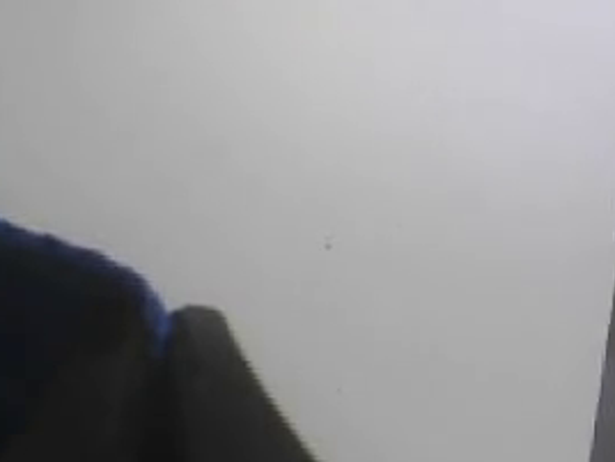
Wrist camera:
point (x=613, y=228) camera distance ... 49 centimetres
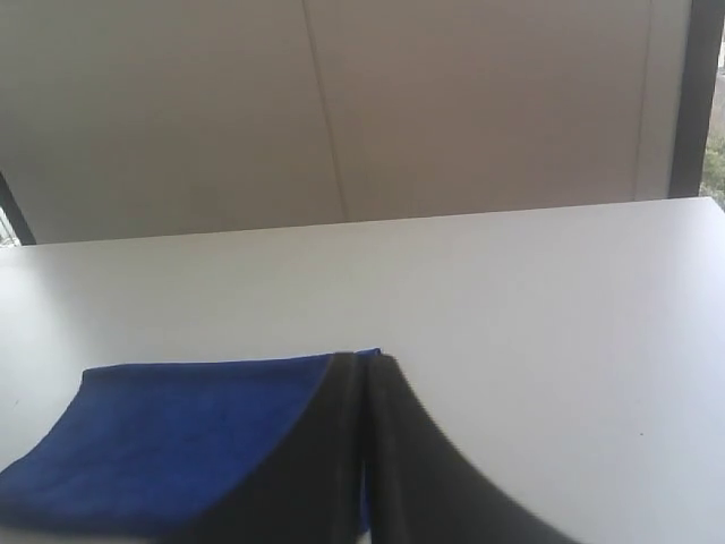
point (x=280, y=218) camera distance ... 91 centimetres
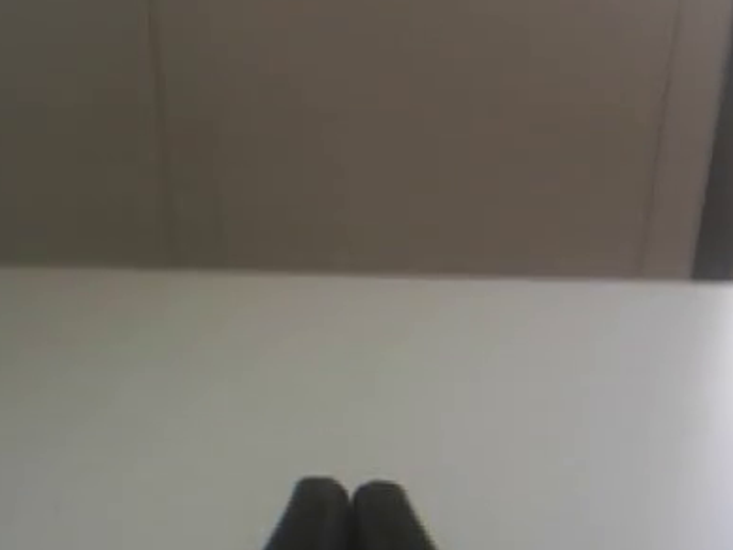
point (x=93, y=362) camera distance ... 60 centimetres
